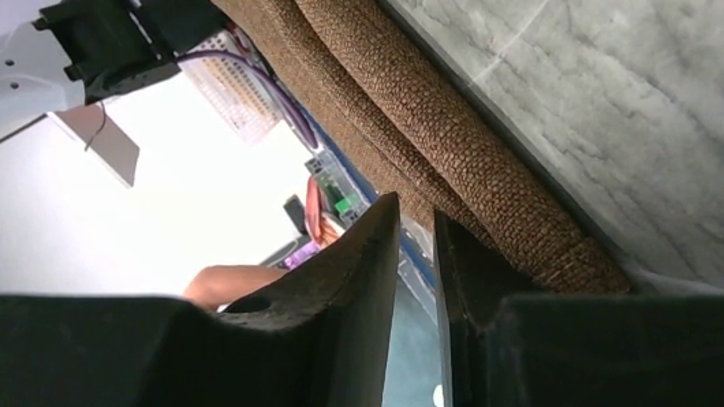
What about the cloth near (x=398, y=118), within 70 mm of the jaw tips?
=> Yes
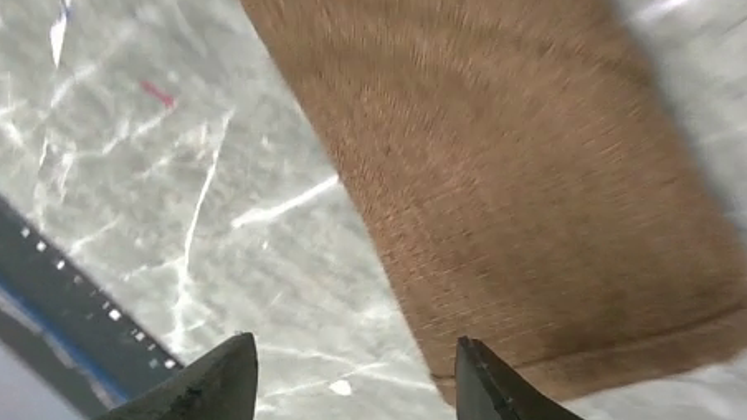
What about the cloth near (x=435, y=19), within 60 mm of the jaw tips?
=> No
